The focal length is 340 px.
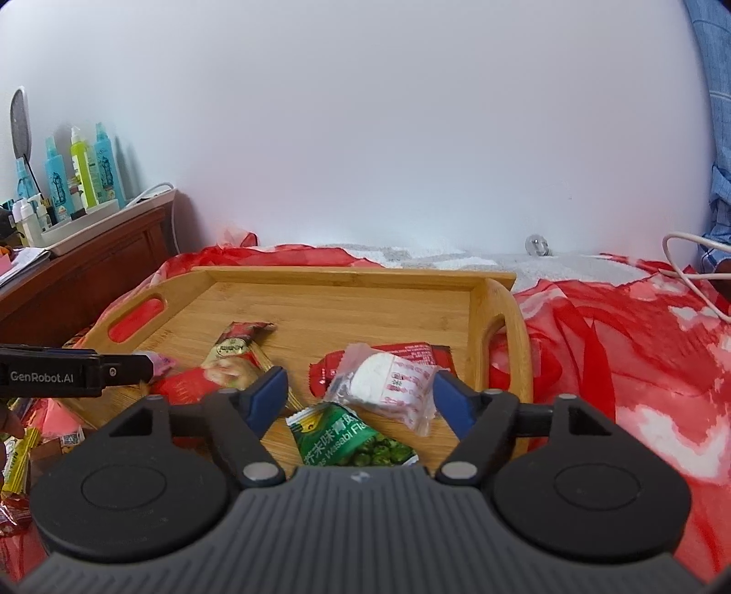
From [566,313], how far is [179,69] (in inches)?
27.87

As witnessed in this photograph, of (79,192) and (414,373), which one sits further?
(79,192)

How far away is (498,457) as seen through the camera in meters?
0.06

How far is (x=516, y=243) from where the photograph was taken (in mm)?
462

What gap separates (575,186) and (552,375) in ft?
1.14

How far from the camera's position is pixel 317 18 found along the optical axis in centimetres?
38.0

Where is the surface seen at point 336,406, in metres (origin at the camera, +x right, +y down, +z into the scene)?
(-0.014, 0.057, 0.165)

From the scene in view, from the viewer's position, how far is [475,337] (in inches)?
9.12

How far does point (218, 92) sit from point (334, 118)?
0.23 meters

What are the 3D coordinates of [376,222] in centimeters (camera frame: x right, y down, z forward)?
(2.1, -10.7, 51.7)

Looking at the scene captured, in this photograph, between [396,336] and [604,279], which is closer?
[396,336]

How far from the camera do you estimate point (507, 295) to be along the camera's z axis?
0.759 ft

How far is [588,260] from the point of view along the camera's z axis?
1.290 ft

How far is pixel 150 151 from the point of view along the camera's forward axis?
1.891 feet

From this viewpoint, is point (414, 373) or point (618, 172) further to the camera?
point (618, 172)

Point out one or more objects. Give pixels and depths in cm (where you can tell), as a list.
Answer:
- red packet [411,354]
- green pea packet [352,441]: 14.1 cm

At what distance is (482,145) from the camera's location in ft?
1.36

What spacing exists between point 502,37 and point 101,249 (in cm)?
65.7
